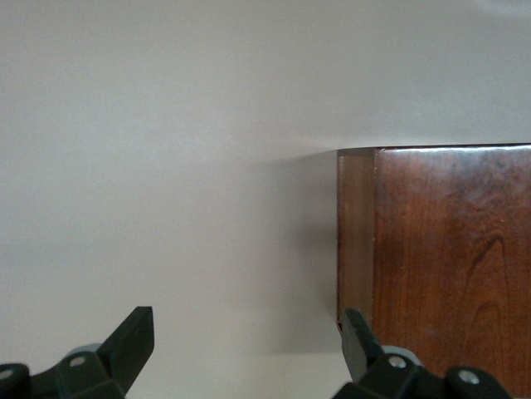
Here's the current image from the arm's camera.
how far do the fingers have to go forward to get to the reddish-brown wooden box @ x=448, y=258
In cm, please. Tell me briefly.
About 24.1 cm, forward only.
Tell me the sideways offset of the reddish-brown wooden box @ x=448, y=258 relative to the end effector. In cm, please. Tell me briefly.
Probably 23.9 cm to the right.
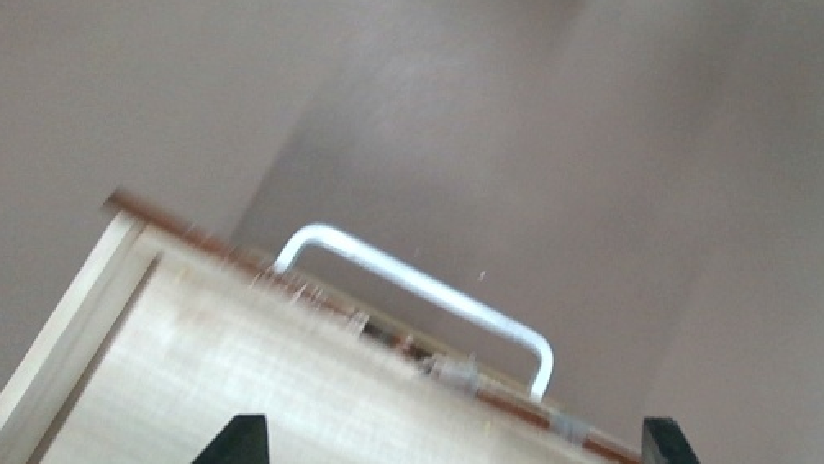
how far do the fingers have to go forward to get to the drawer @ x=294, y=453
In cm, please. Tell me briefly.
About 18.7 cm, forward only.
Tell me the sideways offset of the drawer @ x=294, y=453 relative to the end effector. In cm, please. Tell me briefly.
Probably 10.4 cm to the left.
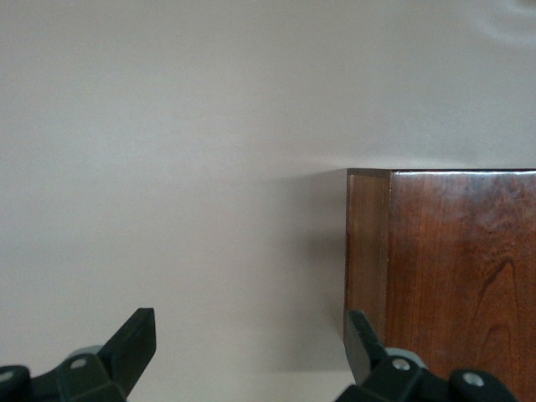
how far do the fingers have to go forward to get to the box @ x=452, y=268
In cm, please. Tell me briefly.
About 24.8 cm, forward only.
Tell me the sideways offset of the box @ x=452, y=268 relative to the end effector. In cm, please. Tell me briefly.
Probably 24.4 cm to the right.
